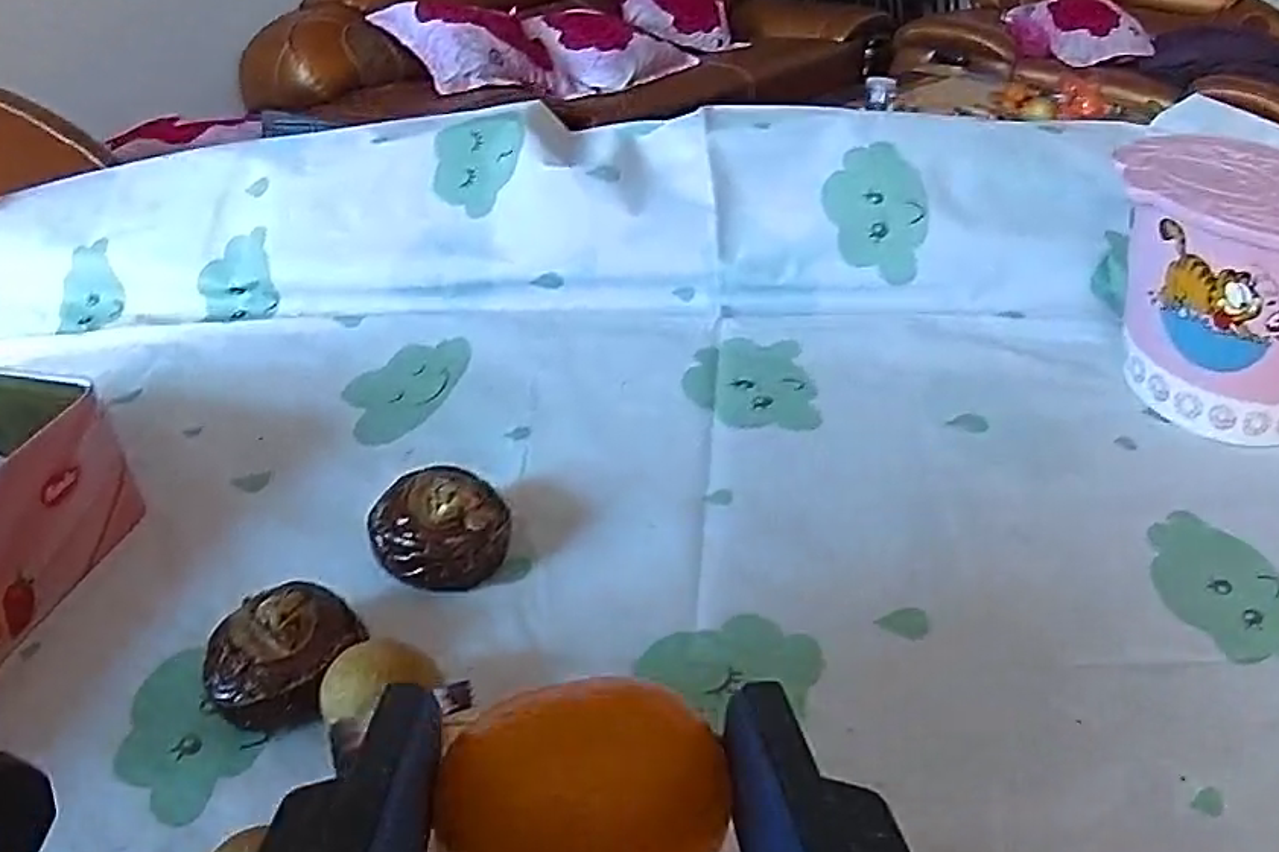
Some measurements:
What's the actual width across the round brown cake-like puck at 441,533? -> It's about 0.038 meters across.
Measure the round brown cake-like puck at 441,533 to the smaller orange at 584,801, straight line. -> Looks like 0.140 meters.
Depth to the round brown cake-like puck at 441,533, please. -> Around 0.238 meters.
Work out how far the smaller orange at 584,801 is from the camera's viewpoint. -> 0.105 meters, roughly.
